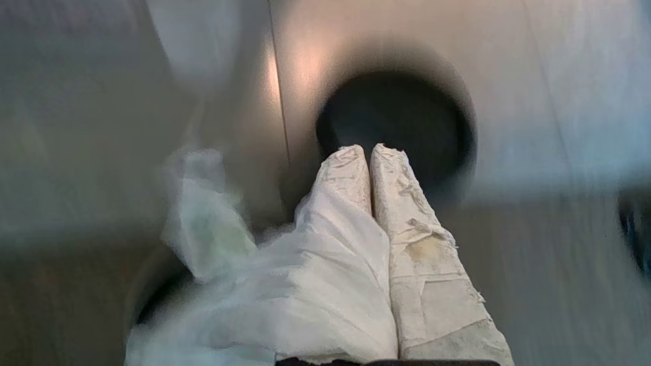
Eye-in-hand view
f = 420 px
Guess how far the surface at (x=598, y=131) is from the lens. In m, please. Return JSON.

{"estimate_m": 0.990}

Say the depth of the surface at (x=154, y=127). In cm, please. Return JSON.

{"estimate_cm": 78.3}

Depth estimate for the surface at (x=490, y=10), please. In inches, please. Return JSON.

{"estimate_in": 40.5}

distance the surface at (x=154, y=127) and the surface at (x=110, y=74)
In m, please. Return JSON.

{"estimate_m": 0.135}

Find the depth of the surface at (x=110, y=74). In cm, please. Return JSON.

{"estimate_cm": 79.5}

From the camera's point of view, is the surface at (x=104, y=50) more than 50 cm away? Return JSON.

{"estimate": true}

